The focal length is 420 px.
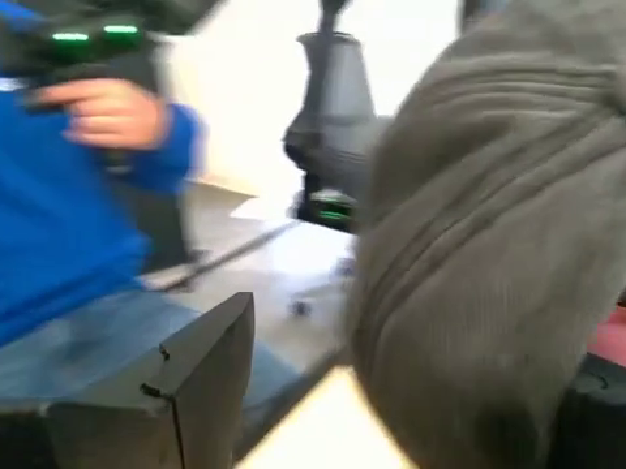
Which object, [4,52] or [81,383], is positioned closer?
[4,52]

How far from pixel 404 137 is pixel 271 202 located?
330.0cm

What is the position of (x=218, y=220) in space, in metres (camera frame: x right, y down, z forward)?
(-0.686, -0.100, 3.083)

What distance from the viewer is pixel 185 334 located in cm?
7.9

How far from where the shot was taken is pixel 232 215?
10.332ft

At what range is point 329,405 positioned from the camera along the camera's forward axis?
0.367 metres

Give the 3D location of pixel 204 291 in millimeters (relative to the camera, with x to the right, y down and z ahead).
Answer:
(-570, 297, 2221)

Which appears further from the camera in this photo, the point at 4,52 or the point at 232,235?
the point at 232,235

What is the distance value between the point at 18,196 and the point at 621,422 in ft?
2.187

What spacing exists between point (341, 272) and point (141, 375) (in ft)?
7.367

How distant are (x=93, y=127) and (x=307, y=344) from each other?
4.675ft

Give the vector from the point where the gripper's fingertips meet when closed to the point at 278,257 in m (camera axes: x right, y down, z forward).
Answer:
(-0.215, 0.116, 2.413)

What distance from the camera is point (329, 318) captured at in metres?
1.923

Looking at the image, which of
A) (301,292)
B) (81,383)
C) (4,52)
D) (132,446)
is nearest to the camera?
(132,446)

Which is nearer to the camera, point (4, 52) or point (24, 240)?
point (4, 52)

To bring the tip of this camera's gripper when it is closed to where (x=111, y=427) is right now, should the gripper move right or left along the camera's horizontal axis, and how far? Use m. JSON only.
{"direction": "left", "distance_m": 0.031}

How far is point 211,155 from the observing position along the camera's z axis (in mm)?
3575

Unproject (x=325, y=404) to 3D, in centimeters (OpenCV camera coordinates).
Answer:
(1.1, 14.8, 36.9)

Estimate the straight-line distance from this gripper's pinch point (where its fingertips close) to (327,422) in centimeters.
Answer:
27.8

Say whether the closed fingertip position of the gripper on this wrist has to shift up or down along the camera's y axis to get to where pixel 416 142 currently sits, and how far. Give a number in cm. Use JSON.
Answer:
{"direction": "up", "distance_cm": 3.8}

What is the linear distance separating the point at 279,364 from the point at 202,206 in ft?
9.550

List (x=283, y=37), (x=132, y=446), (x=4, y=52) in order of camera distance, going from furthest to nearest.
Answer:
(x=283, y=37) > (x=4, y=52) > (x=132, y=446)

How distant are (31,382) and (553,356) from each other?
1.952 feet

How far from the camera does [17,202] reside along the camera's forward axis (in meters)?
0.556

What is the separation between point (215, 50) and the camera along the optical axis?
3111 millimetres

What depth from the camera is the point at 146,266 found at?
2.337m

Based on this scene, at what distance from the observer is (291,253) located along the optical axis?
2.548 metres
